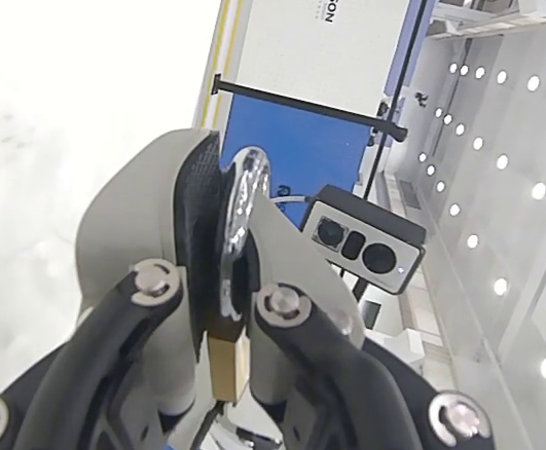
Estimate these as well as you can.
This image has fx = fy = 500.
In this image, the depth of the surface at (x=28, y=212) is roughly 0.33 m.
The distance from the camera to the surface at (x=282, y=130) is 3.32 m.
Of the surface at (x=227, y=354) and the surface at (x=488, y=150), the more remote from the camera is the surface at (x=488, y=150).
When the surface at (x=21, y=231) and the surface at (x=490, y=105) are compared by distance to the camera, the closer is the surface at (x=21, y=231).
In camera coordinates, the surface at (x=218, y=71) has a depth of 3.23 m.
